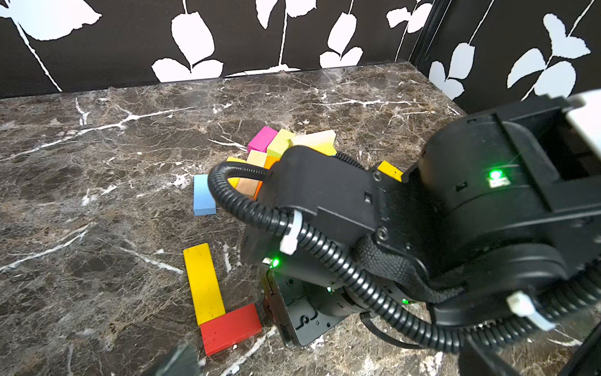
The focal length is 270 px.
Estimate how far from the lens point (x=241, y=22) is.
Answer: roughly 59.7 cm
Estimate depth: point (x=412, y=318).
Answer: roughly 11.9 cm
closest to cam between point (x=151, y=108) and point (x=265, y=351)?
Answer: point (x=265, y=351)
Range to point (x=362, y=278)?
Answer: roughly 12.3 cm
Which is further off, point (x=73, y=40) or point (x=94, y=229)?
Answer: point (x=73, y=40)
Estimate the distance that separates point (x=151, y=108) and point (x=412, y=318).
Answer: roughly 54.6 cm
